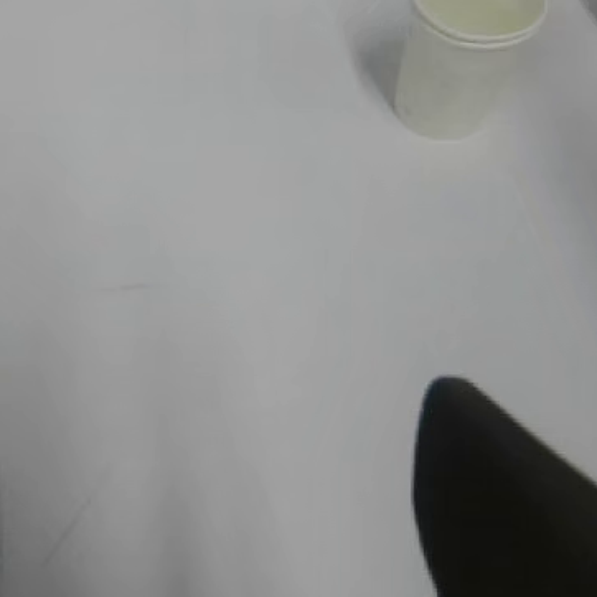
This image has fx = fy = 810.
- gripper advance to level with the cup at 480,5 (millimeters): 314
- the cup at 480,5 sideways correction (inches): right by 5
